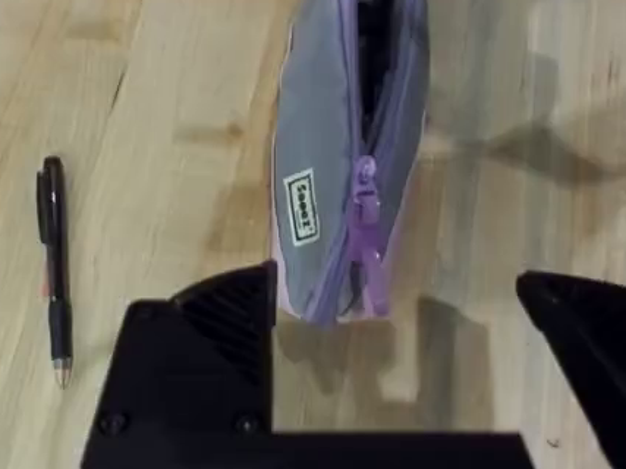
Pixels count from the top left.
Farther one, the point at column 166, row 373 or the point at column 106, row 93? The point at column 106, row 93 is the more distant one.
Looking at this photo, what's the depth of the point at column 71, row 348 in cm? About 31.1 cm from the camera.
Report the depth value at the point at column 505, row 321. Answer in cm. Estimated at 34.4 cm.
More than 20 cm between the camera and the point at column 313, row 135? yes
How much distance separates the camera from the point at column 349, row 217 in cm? That's 26.1 cm.
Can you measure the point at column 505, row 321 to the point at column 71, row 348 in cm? roughly 26.8 cm
